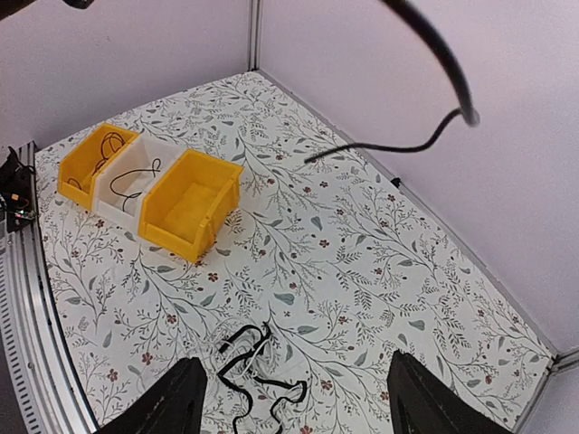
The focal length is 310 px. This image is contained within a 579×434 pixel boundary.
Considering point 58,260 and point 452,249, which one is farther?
point 452,249

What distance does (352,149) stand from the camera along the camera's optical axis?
708mm

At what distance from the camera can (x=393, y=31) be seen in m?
0.510

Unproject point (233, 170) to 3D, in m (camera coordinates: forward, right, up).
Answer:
(0.530, -0.099, 0.077)

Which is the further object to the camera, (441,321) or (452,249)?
(452,249)

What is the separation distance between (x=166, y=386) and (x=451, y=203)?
2.076 ft

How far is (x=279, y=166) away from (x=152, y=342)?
422mm

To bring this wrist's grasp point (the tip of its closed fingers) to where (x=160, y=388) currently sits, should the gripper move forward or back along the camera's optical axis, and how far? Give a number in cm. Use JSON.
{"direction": "back", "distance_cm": 2.2}

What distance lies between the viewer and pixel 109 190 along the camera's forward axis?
1.694 feet

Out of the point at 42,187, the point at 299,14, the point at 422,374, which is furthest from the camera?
the point at 299,14

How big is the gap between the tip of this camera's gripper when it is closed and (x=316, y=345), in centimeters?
36.8

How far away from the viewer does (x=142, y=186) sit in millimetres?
576

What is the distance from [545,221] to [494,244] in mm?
128

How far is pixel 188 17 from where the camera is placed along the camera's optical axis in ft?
2.314

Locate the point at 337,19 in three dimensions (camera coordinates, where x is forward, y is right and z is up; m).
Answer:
(0.603, 0.108, 0.446)

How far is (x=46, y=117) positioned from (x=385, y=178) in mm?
899

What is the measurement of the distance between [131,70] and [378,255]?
0.786 m

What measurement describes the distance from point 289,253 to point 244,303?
118 mm

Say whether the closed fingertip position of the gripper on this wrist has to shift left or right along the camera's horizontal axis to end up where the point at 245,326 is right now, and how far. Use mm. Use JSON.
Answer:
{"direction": "left", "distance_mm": 64}

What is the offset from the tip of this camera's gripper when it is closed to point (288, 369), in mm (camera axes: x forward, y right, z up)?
(312, -5, -170)

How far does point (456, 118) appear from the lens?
1.614 ft

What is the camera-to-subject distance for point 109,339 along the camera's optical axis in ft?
1.292

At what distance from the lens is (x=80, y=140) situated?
65.1 cm

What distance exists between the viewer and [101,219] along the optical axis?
0.522 m

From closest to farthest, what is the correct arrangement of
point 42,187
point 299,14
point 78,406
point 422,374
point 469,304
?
point 422,374 < point 78,406 < point 469,304 < point 42,187 < point 299,14

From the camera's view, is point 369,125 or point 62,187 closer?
point 62,187

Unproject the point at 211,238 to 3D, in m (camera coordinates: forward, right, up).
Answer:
(0.498, -0.131, -0.039)
